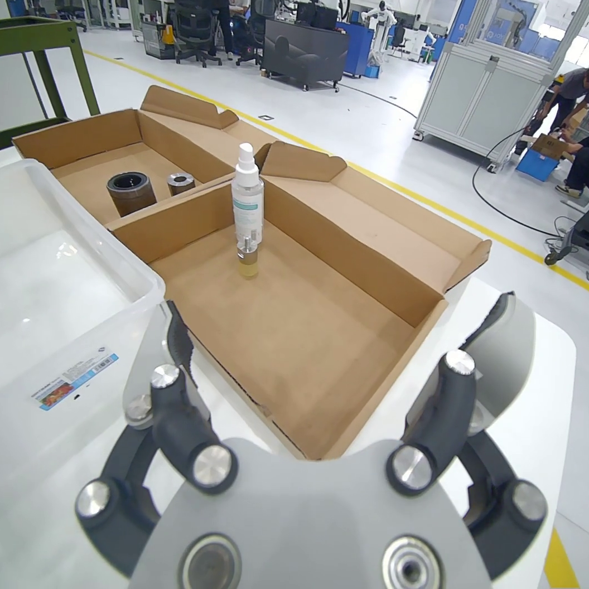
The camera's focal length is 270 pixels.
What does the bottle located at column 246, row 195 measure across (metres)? 0.04
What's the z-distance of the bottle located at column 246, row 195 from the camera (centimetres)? 33
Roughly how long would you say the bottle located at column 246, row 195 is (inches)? 4
